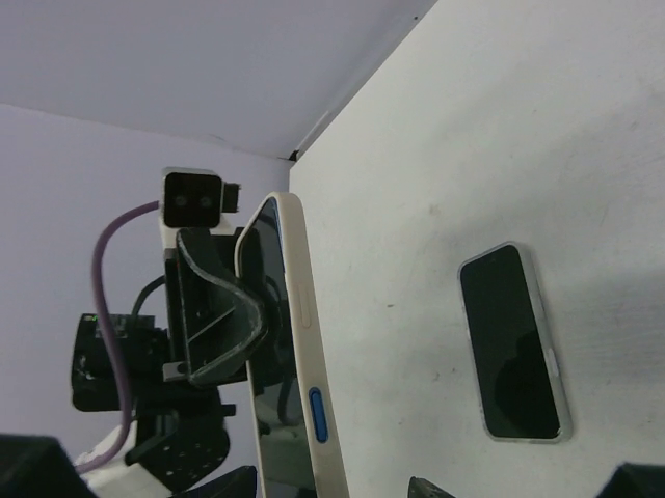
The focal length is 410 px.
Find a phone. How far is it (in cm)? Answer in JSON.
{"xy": [521, 386], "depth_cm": 30.3}
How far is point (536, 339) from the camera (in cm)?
29.1
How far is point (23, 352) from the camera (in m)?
0.657
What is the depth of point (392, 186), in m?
0.458
